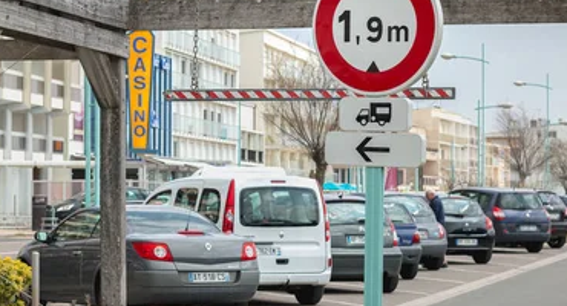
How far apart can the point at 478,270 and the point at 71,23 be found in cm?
2023

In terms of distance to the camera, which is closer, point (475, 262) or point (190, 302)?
point (190, 302)

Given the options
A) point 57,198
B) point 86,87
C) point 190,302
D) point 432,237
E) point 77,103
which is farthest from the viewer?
point 77,103

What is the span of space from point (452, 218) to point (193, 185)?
43.8 ft

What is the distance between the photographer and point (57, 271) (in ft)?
56.8

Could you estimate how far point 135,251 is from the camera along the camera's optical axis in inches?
647

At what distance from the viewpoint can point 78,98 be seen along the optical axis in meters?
78.0

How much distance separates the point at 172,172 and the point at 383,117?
62918mm

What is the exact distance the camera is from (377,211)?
232 inches

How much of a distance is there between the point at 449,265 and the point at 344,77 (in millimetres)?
26569

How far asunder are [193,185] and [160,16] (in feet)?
29.6

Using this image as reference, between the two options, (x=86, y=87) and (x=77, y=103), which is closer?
(x=86, y=87)

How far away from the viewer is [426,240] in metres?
29.5

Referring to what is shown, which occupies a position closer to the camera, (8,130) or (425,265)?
(425,265)

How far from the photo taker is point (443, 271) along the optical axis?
29922 mm

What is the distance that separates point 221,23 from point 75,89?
66.3 m

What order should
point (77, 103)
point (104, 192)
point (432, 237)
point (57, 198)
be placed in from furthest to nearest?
point (77, 103), point (57, 198), point (432, 237), point (104, 192)

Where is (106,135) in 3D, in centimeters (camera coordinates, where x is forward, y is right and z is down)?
(1250, -155, -15)

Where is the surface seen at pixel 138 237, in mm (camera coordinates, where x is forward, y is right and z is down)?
(16551, -1674, 984)

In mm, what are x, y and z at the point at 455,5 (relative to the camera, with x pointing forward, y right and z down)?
(11120, 1329, -1141)

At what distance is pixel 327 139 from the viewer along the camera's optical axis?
6.04 m

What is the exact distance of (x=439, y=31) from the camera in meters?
6.12

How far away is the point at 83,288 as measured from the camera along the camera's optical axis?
16998 millimetres
